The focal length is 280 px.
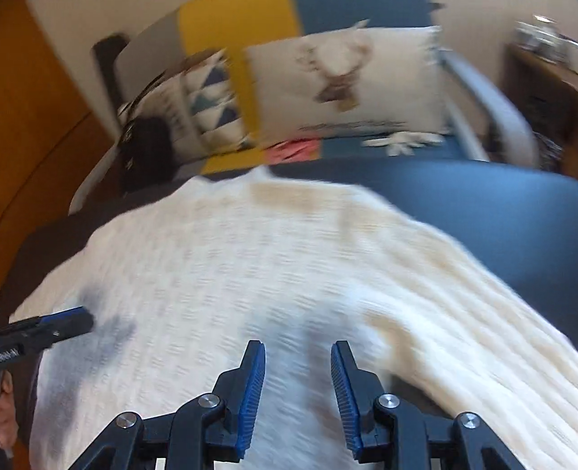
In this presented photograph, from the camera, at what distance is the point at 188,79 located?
0.638 meters

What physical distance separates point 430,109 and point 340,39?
0.867ft

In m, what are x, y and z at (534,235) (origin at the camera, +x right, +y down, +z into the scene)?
(0.262, -0.010, 0.212)

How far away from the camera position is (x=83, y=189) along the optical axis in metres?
0.743

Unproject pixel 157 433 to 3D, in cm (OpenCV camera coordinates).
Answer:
(-4.0, 5.6, 5.9)

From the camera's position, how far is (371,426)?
0.063m

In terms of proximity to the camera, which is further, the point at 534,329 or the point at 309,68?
the point at 309,68

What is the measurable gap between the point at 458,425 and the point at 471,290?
174mm

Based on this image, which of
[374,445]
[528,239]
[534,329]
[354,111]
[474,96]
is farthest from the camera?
[354,111]

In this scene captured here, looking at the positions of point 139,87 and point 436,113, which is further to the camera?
point 139,87

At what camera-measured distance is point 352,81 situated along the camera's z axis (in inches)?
21.77

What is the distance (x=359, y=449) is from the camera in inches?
2.25

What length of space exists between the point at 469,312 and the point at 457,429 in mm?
161

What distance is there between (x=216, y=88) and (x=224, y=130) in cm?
12.5

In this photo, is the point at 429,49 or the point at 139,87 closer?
the point at 429,49

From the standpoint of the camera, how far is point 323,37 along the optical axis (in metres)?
0.538

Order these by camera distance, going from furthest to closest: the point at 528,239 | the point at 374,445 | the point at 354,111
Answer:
the point at 354,111 > the point at 528,239 > the point at 374,445

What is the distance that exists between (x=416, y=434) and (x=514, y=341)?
0.178 meters

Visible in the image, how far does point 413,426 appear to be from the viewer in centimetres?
5.5

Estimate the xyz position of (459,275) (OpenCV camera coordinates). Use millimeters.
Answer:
(147, 31, 205)

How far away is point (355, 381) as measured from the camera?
0.268ft

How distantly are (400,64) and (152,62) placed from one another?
760 millimetres

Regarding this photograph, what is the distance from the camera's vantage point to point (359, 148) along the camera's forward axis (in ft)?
2.090
